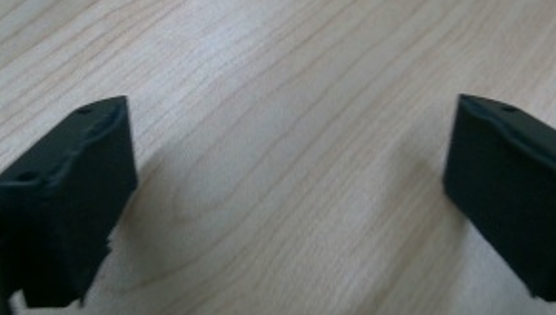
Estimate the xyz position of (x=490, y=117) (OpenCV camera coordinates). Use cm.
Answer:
(4.3, -0.8, 8.4)

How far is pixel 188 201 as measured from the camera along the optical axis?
10.8 centimetres

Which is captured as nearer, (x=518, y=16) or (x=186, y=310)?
(x=186, y=310)

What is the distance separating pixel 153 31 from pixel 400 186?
83 mm

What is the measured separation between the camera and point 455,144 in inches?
3.73

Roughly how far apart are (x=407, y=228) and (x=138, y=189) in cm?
7.0

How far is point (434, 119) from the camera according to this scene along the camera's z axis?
0.116 meters

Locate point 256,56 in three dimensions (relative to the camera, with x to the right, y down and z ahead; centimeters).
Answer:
(-0.6, -2.9, 11.8)

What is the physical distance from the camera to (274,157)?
11.2 cm

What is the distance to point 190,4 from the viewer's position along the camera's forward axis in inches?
4.84

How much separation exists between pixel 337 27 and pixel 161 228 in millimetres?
75

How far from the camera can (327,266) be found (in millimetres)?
105

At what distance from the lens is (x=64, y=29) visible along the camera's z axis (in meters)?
0.119

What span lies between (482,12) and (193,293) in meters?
0.115

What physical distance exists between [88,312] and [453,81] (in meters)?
0.114

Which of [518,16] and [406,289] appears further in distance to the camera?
[518,16]

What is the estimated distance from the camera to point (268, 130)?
114 mm

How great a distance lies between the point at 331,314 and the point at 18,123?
0.098m

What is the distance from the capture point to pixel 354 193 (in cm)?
11.0

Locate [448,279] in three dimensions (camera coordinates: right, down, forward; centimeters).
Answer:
(4.2, 3.0, 10.5)

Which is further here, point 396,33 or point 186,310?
point 396,33
